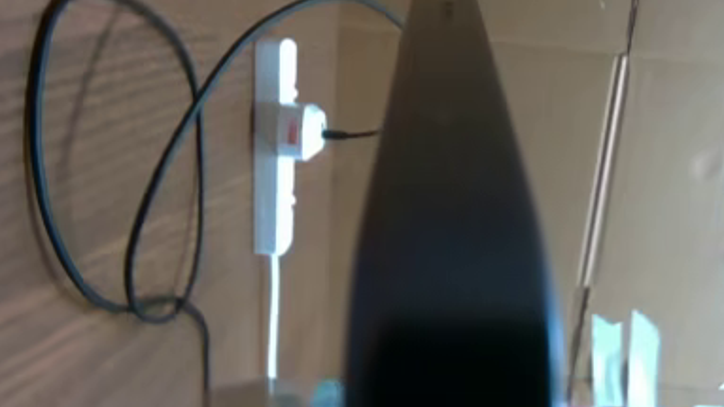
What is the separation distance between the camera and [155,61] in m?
0.393

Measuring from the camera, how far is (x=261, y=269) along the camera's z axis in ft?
2.145

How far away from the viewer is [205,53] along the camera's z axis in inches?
18.19

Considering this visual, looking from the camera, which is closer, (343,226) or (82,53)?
(82,53)

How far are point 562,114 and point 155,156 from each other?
2.300 ft

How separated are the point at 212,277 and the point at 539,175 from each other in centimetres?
61.2

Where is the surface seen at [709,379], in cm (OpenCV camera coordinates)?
(62.1, 31.4, 100.8)

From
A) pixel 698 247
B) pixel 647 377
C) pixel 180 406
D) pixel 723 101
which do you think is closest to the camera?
pixel 180 406

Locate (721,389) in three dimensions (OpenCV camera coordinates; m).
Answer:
(0.644, 0.333, 1.009)

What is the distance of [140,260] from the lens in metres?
0.393

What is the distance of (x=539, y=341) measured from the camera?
1.87 inches

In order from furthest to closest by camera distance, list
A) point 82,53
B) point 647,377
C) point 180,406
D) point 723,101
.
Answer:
point 647,377
point 723,101
point 180,406
point 82,53

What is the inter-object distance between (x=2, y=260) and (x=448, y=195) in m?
0.266

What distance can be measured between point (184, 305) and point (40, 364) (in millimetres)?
143

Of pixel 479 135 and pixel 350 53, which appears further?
pixel 350 53

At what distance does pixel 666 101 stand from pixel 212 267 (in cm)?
74.3

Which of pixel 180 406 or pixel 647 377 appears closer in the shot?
pixel 180 406

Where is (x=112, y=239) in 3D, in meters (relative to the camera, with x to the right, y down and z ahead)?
(-0.136, 0.020, 0.360)

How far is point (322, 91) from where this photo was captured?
873 millimetres

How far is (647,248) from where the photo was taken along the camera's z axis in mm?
968

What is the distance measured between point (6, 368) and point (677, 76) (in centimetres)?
92.7

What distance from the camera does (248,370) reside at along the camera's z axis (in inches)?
24.85

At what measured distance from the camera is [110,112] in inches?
13.69
